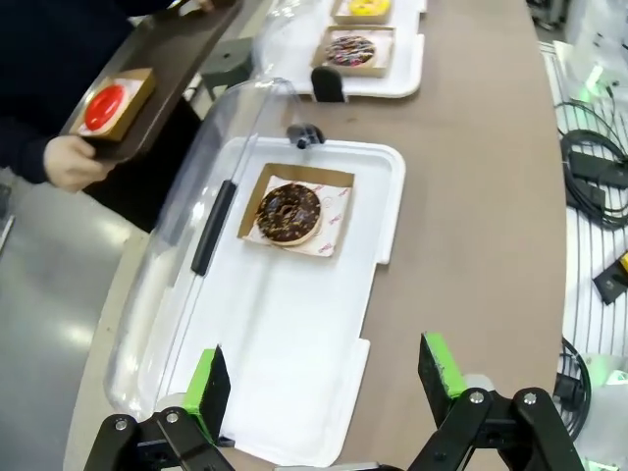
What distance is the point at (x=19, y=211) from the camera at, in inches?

approximately 86 in

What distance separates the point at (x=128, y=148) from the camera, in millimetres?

approximately 427 mm

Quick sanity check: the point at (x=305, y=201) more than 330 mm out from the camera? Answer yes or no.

yes

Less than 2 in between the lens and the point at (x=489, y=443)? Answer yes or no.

no

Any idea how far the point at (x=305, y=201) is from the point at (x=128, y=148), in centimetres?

approximately 26 cm

